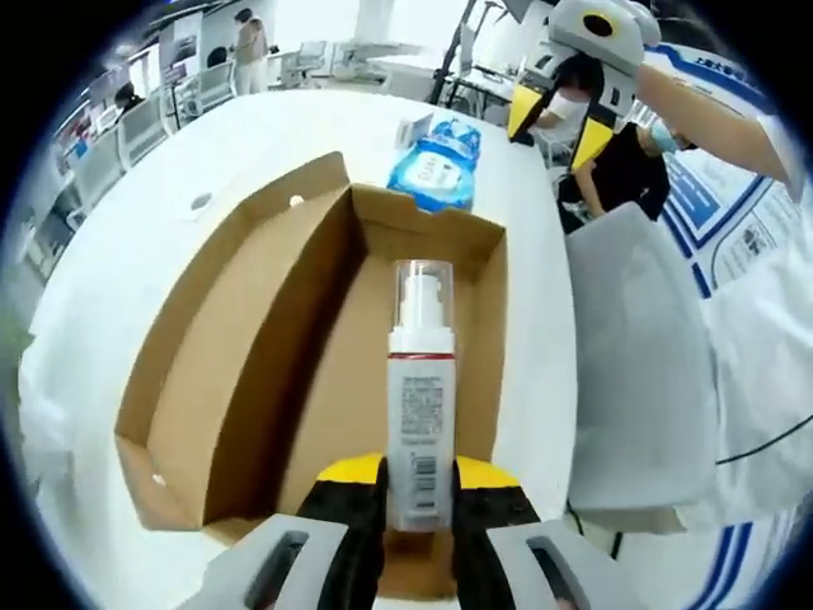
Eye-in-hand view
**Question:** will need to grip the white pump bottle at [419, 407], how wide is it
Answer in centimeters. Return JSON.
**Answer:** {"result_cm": 2.6}

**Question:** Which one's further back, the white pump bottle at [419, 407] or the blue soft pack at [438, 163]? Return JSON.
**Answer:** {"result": "blue soft pack"}

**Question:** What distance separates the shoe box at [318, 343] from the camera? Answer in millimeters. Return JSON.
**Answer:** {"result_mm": 236}

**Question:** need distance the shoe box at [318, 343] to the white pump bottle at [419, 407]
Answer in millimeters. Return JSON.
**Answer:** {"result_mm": 167}

